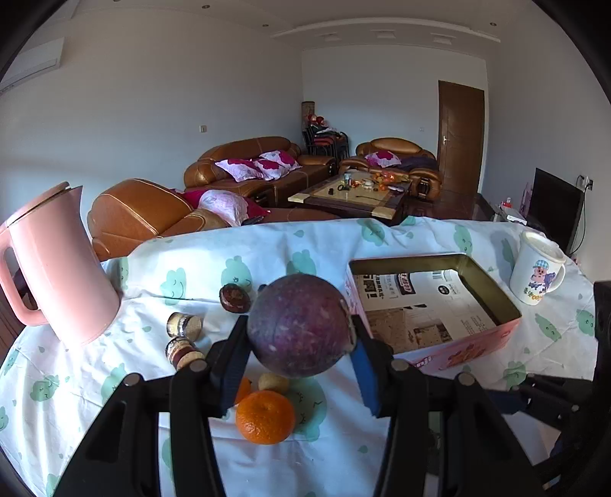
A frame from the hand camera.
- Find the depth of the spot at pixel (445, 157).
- I'd say 3.30 metres.
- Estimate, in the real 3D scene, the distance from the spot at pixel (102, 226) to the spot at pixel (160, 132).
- Estimated: 1.32 metres.
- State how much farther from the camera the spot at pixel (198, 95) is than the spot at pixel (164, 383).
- Something like 1.98 metres.
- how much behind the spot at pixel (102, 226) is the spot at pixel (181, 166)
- by 1.09 metres
